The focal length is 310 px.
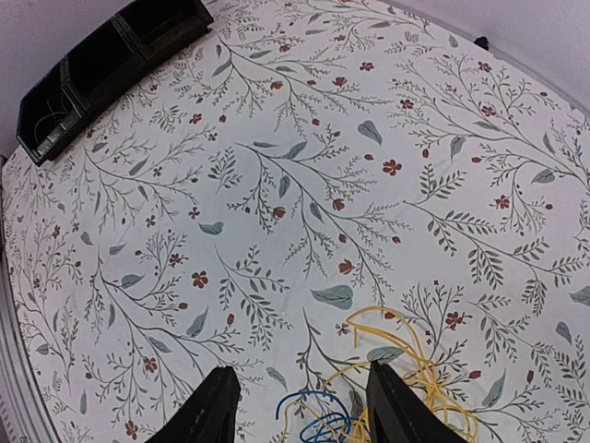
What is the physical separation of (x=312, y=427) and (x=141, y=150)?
35.6cm

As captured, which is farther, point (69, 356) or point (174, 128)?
point (174, 128)

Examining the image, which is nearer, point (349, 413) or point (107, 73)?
point (349, 413)

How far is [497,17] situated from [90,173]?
0.583 meters

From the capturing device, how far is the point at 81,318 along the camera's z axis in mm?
283

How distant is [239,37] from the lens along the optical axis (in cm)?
41.1

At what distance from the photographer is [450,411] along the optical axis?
7.30 inches

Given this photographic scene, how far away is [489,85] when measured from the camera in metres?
0.287

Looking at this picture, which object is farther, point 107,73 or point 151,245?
point 107,73

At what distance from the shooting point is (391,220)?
0.255m

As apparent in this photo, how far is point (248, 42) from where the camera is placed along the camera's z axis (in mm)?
399

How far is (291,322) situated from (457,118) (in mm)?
251

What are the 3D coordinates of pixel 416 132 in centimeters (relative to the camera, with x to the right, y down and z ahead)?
(11.7, -8.4, 28.3)

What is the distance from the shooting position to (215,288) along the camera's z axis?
265mm

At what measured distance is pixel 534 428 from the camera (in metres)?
0.159

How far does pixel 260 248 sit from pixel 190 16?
0.398 metres

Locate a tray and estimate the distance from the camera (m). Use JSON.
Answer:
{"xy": [101, 60], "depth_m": 0.470}

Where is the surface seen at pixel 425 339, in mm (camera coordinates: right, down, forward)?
(98, 90, 213)
